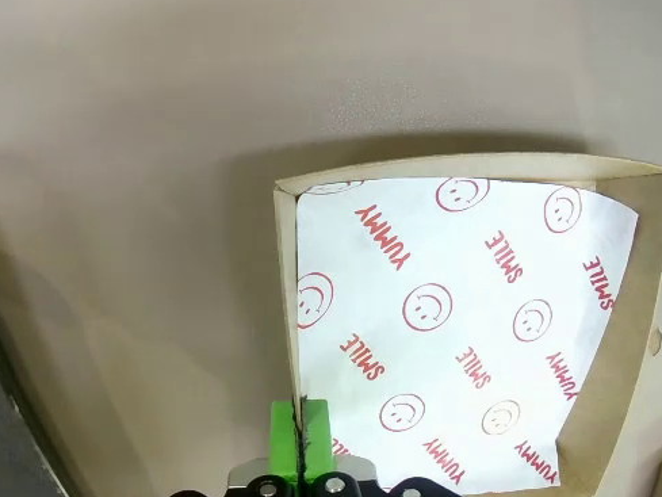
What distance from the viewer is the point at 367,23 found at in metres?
0.139

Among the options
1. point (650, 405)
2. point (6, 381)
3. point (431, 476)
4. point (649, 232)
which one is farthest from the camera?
point (650, 405)

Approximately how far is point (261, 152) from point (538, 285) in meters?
0.102

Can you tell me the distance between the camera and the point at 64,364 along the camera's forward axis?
0.498ft

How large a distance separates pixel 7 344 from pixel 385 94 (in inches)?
6.10

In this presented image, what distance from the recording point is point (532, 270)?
158 millimetres

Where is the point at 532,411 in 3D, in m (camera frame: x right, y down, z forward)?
(0.081, 0.063, 0.176)

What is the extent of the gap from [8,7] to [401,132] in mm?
132

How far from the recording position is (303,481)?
0.109 m

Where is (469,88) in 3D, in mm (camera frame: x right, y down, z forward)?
(45, -52, 149)

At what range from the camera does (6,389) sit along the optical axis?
120 millimetres

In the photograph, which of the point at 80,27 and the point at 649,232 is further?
the point at 649,232

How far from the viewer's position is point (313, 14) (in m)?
0.136

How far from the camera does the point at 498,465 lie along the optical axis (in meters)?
0.181

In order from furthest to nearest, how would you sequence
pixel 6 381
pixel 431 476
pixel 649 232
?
1. pixel 431 476
2. pixel 649 232
3. pixel 6 381

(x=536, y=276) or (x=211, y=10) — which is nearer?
(x=211, y=10)

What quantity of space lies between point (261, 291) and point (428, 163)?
0.066m

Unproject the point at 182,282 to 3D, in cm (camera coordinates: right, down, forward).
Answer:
(-4.7, 1.1, 15.1)

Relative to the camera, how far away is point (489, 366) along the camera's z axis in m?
0.166

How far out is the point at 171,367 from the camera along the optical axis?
15.8 centimetres

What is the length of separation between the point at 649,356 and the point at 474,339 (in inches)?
4.30

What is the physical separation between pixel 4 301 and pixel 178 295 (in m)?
0.064

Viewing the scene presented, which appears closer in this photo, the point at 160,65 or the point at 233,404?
the point at 160,65
